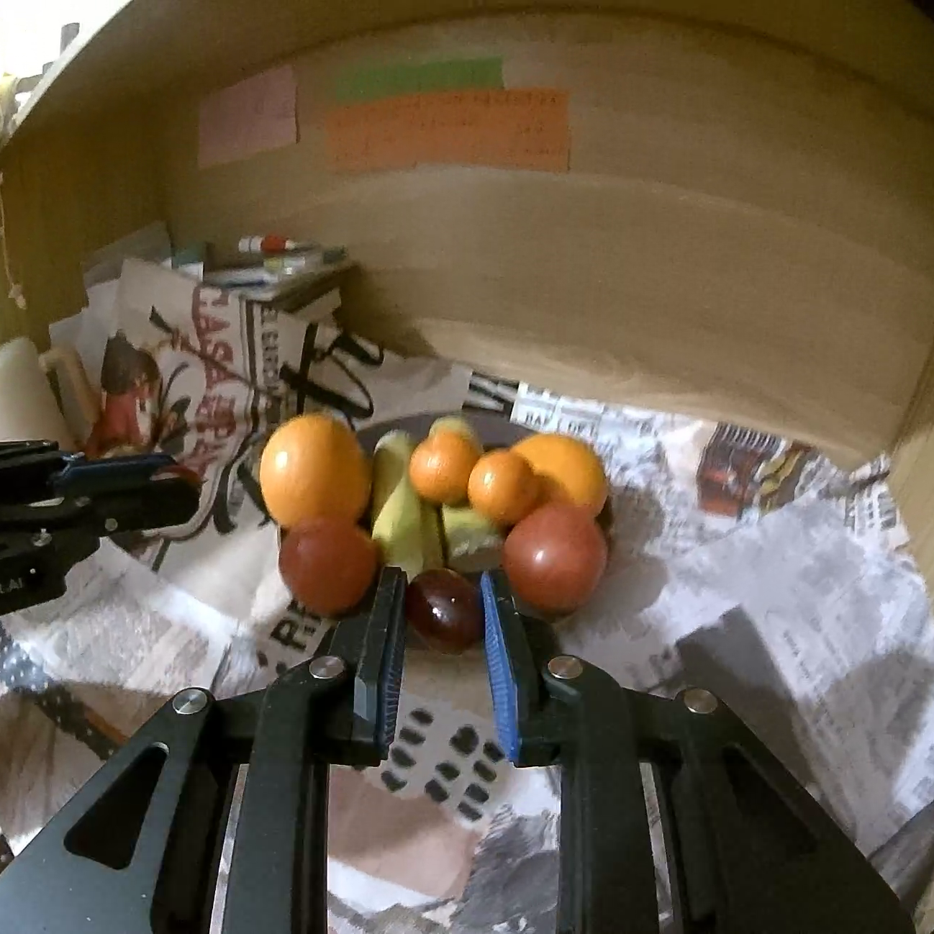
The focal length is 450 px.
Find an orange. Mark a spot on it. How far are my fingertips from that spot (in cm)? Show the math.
Where the fingertips would meet: at (443, 598), depth ≈ 12.9 cm
Orange: at (314, 464), depth ≈ 21.2 cm
Forward = object depth - fingertip depth = 21.2 - 12.9 = 8.3 cm
Right of the fingertips ≈ -6.3 cm
Down from the fingertips ≈ -4.2 cm
Total distance = √(forward² + right² + down²) = √(8.3² + (-6.3)² + (-4.2)²) = 11.2 cm
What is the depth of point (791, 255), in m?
0.205
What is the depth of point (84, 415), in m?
0.338
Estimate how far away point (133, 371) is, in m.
0.325
